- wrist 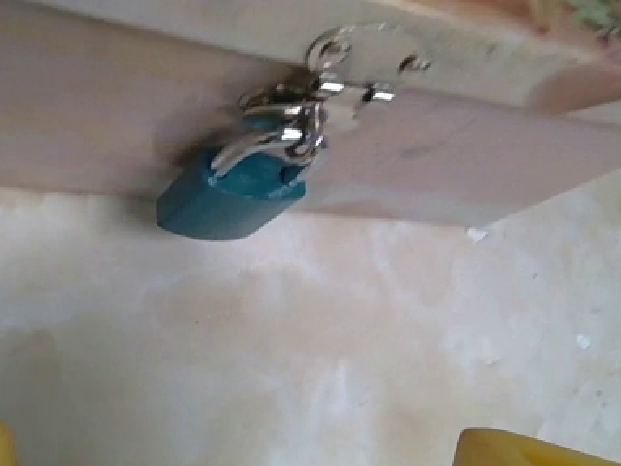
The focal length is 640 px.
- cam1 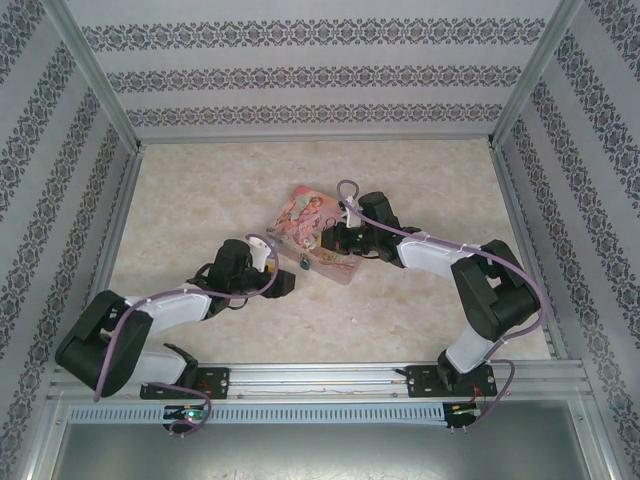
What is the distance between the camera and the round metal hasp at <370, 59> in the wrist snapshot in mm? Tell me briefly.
It's roughly 105 millimetres from the lens.
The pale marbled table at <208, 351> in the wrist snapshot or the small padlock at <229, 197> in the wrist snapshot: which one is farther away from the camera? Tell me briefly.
The pale marbled table is further.
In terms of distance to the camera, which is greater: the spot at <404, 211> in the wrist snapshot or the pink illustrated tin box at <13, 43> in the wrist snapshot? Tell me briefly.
The farther one is the spot at <404, 211> in the wrist snapshot.
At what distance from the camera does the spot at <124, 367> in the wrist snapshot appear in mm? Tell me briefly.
Close to 139 millimetres.
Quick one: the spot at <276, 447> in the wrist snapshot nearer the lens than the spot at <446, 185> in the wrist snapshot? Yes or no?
yes
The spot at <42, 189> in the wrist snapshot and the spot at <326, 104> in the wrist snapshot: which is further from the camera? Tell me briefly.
The spot at <42, 189> in the wrist snapshot, it's more distant.
